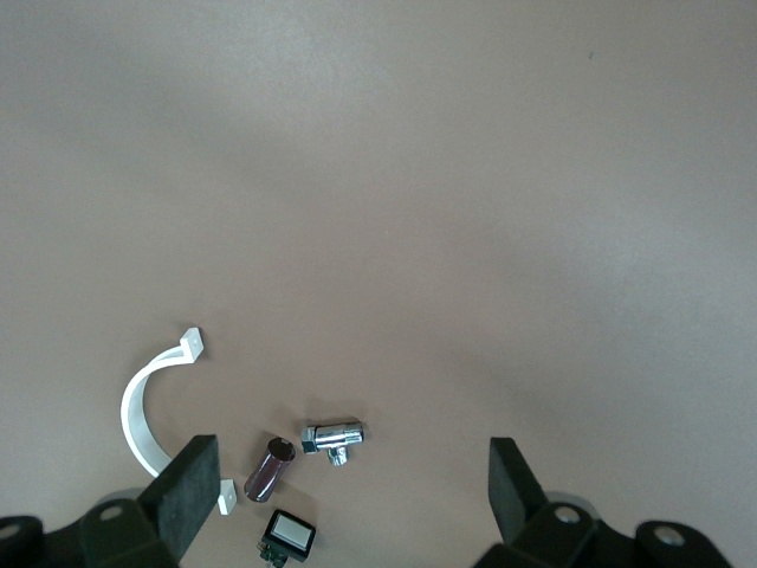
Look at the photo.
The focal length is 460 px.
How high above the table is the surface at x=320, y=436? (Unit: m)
around 0.016 m
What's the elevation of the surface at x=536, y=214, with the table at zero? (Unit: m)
around 0.000 m
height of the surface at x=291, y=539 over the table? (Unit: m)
around 0.024 m
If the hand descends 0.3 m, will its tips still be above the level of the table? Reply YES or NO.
NO
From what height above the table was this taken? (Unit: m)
around 0.385 m
